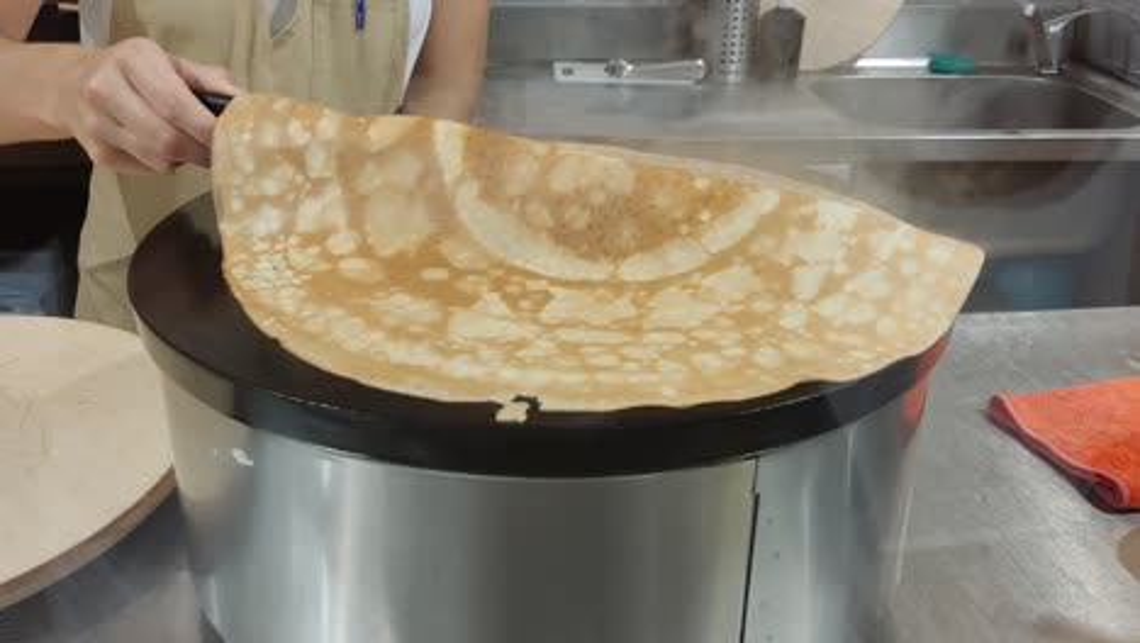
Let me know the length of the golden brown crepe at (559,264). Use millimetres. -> 391
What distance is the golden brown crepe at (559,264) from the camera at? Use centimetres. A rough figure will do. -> 100
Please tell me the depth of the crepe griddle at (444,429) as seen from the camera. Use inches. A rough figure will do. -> 32
